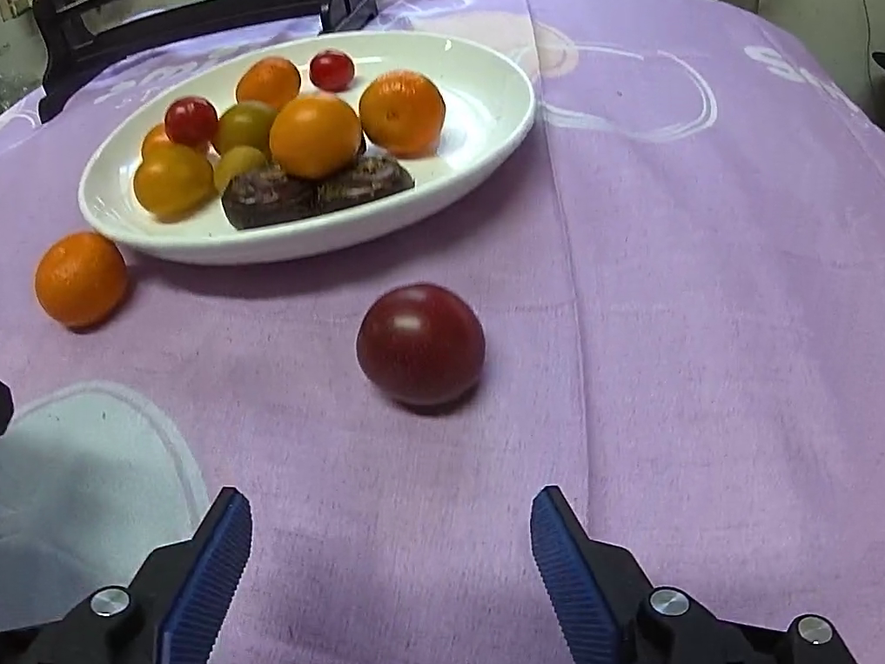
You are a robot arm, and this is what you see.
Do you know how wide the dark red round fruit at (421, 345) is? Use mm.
39 mm.
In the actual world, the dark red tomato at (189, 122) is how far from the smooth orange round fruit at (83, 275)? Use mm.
96 mm.
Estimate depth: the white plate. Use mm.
284 mm.
